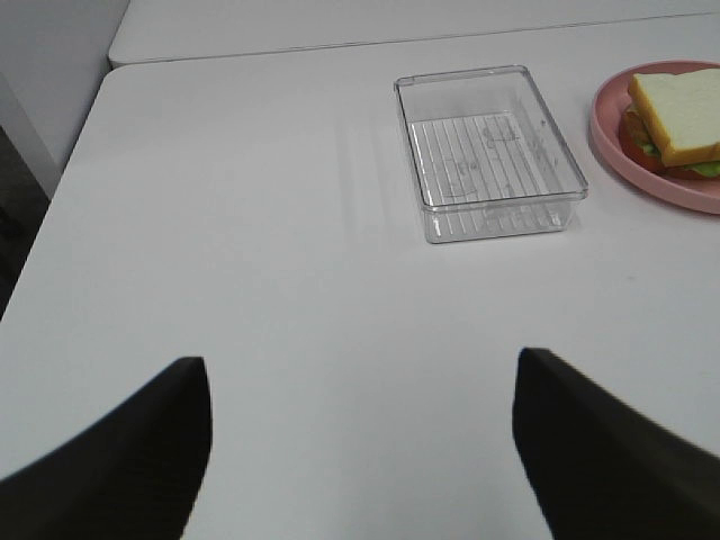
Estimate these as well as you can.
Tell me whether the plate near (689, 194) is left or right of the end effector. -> Right.
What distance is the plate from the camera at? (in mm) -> 464 mm.
